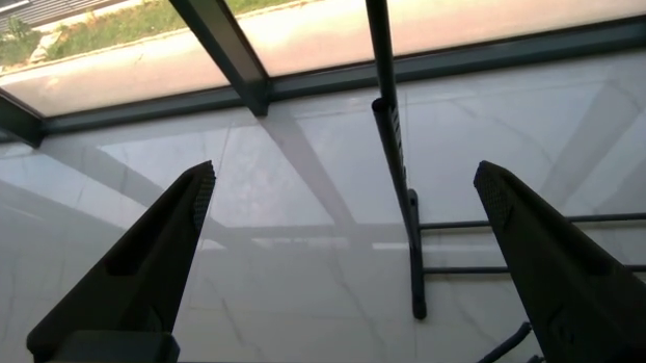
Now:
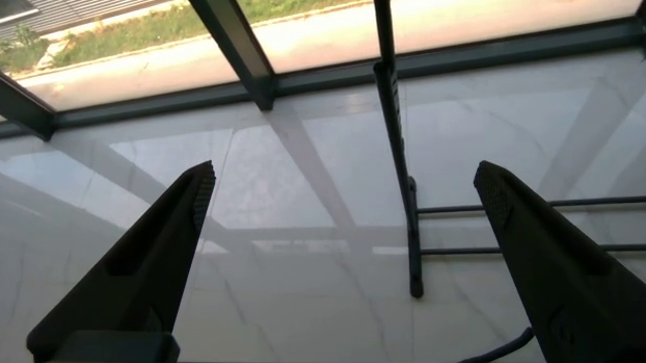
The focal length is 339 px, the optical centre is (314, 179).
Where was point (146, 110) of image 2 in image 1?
[137, 116]
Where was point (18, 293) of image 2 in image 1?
[13, 307]
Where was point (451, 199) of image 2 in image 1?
[454, 213]
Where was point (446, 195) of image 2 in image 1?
[448, 208]
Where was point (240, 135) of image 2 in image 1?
[234, 142]
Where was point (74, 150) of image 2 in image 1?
[64, 156]
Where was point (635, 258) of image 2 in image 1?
[645, 277]
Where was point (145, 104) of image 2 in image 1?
[135, 109]
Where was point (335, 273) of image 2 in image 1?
[335, 290]
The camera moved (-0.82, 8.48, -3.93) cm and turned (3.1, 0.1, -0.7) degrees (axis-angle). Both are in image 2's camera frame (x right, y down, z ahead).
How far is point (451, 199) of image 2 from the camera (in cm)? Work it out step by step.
Same point in image 1: (454, 213)
Lens distortion: small
Without the rotation = (454, 213) rotated by (-3.1, -0.1, 0.7) degrees = (454, 233)
Disparity in y = 233 − 199 = 34 px
Pixels from centre = 233 − 179 = 54 px
Depth = (focal length × move down − pixels from centre × move ahead) ÷ disparity = (339 × 8.48 − 54 × (-3.93)) ÷ 34 = (2874.72 − (-212.22)) ÷ 34 = 3086.94 ÷ 34 = 90.8 cm
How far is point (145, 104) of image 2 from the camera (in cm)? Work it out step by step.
Same point in image 1: (135, 109)
Lens distortion: small
Without the rotation = (135, 109) rotated by (-3.1, -0.1, 0.7) degrees = (137, 126)
Disparity in y = 126 − 104 = 22 px
Pixels from centre = 126 − 179 = -53 px
Depth = (focal length × move down − pixels from centre × move ahead) ÷ disparity = (339 × 8.48 − (-53) × (-3.93)) ÷ 22 = (2874.72 − 208.29) ÷ 22 = 2666.43 ÷ 22 = 121.2 cm
